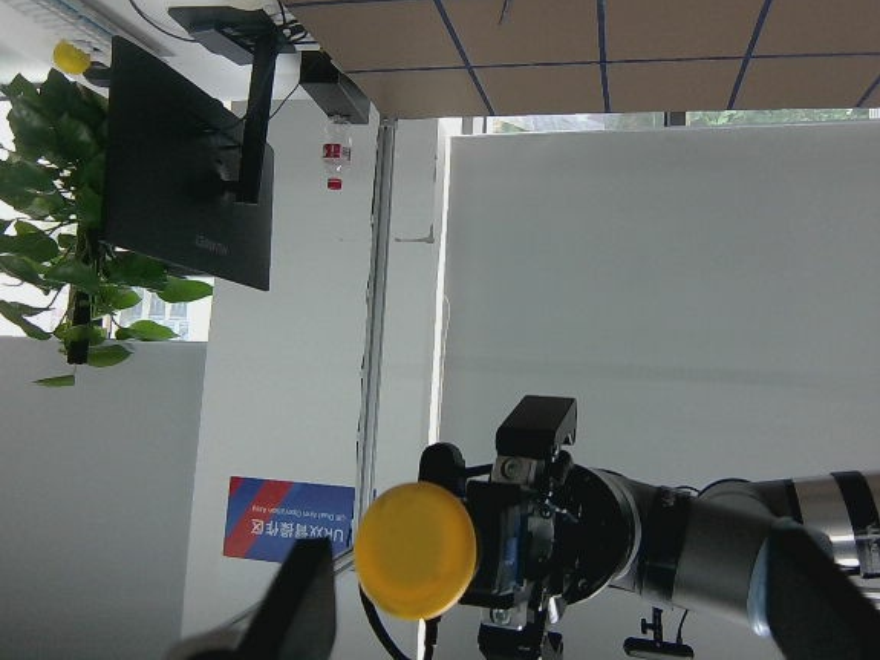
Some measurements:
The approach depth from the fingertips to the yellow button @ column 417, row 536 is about 18.6 centimeters.
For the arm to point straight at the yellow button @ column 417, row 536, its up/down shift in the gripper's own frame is 8.5 centimeters down.
